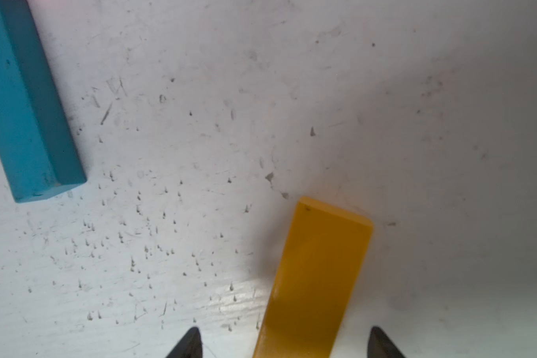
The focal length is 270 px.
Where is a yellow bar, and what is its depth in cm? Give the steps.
Position in the image: (330, 234)
Edge pixels: (267, 305), (338, 328)
Size in the image = √((338 − 267)² + (328 − 305)²) = 75 px
Real size ≈ 2.8 cm
Distance from the camera = focal length × real size ÷ size in the image = 270 × 2.8 ÷ 75 = 10.1 cm
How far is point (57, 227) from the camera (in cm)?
14.2
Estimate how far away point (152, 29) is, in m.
0.118
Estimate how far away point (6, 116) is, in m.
0.124
